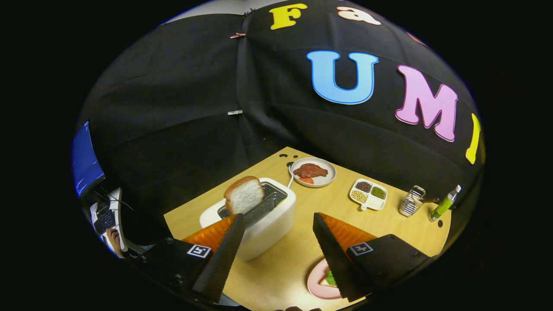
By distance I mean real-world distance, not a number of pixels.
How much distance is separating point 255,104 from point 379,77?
75.9cm

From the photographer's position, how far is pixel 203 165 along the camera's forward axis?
854 millimetres

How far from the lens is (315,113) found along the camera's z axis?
672 millimetres

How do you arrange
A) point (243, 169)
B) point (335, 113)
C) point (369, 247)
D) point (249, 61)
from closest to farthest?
point (369, 247), point (335, 113), point (249, 61), point (243, 169)

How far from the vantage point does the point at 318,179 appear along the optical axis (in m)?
0.59

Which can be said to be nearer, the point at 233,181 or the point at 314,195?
the point at 314,195

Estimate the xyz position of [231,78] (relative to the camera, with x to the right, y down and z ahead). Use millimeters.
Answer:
(-332, -638, 756)

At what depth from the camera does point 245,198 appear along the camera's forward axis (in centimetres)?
26.5

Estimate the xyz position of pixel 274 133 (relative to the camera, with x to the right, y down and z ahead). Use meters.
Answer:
(-0.038, -0.212, 0.922)

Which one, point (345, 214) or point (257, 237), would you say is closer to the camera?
point (257, 237)

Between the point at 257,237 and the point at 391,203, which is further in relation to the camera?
the point at 391,203

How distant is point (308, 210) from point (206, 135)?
77.1cm

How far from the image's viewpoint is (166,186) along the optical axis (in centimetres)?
67.1

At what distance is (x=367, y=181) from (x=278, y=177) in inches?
15.77

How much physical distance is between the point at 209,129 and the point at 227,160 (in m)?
0.30

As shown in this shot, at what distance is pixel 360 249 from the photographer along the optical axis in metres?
0.06

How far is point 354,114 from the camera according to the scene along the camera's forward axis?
544 mm

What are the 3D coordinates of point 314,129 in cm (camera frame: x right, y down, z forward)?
(18.1, -19.4, 72.2)

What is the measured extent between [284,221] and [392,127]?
1.945 feet

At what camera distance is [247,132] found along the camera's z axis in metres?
1.00

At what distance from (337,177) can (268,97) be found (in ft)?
2.18

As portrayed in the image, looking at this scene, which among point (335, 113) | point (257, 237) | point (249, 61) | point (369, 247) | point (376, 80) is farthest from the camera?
point (249, 61)

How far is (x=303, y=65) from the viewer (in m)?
0.55
